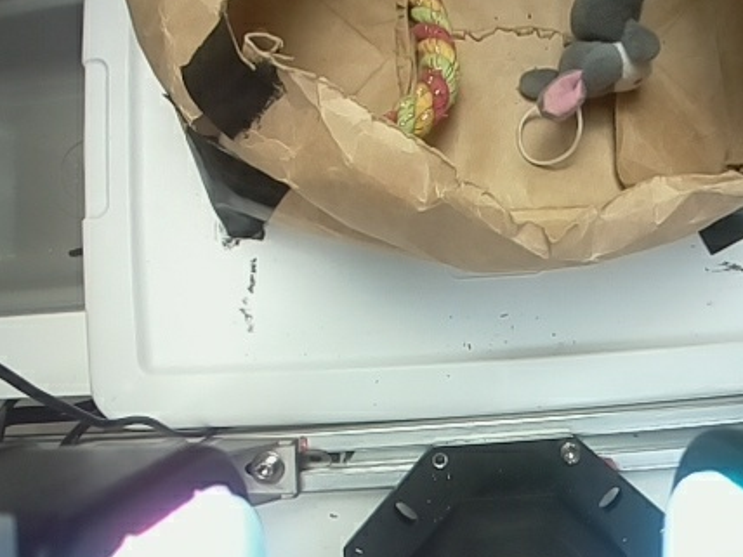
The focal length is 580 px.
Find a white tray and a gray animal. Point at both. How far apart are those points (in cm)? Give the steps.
White tray: pixel (282, 328), depth ≈ 28.3 cm
Gray animal: pixel (613, 51), depth ≈ 24.3 cm
Gap in the image plane ≈ 19.6 cm
Depth gap = 28.3 - 24.3 = 4.0 cm
Total distance = sqrt(gap in the image plane^2 + depth gap^2) = sqrt(19.6^2 + 4.0^2) = 20.0 cm
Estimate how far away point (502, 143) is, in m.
0.284
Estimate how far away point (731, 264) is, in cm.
27.7
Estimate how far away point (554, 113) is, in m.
0.245
